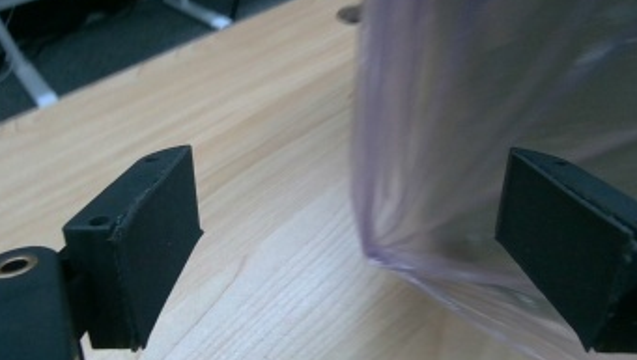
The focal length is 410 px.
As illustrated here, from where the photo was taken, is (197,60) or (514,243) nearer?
(514,243)

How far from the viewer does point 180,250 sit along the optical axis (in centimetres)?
8.6

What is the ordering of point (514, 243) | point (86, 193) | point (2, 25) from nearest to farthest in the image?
1. point (514, 243)
2. point (86, 193)
3. point (2, 25)

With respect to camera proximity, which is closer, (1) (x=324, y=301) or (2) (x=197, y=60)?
(1) (x=324, y=301)

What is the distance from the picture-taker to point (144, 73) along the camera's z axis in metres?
0.37

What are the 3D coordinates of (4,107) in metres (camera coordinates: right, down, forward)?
(-1.125, -0.261, 1.424)

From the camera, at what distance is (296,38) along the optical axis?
411mm

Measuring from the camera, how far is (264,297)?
21.6 cm

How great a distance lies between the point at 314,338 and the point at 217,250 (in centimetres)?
7.6

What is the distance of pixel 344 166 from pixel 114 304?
0.731 feet

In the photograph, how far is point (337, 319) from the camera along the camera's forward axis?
20.6cm

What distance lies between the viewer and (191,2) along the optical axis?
187.1 cm

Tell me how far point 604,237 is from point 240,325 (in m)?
0.17

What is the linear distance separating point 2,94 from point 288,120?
5.461 ft

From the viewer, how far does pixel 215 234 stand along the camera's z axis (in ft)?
0.80

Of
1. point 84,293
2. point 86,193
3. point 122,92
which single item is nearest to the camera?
point 84,293

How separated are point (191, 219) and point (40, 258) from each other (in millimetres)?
32

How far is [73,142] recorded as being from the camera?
30.7cm

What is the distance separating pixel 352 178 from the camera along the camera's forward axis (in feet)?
0.87

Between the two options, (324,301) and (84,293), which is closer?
(84,293)

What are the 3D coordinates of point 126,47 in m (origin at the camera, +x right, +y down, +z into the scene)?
(-0.815, -0.562, 1.685)

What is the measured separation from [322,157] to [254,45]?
17.9 centimetres

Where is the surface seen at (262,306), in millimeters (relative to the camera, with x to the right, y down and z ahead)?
(-29, 66, 212)
